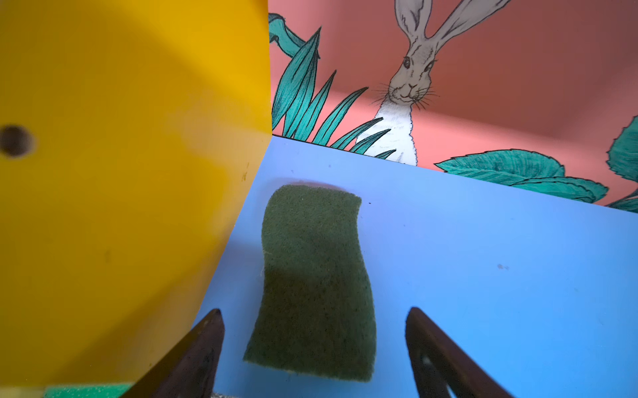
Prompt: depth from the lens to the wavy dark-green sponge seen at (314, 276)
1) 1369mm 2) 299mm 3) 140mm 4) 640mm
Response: 3)

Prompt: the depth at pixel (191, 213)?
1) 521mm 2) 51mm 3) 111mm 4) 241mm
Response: 3)

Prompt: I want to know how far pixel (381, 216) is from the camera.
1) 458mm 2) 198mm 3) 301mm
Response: 2)

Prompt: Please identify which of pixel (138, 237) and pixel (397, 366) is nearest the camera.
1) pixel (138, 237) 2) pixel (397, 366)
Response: 1)

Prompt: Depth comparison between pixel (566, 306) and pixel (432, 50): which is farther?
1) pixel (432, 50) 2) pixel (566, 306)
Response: 1)

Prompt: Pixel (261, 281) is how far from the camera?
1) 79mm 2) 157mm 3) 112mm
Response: 2)

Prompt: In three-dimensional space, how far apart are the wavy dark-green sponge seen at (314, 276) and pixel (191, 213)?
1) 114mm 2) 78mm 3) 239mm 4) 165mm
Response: 2)

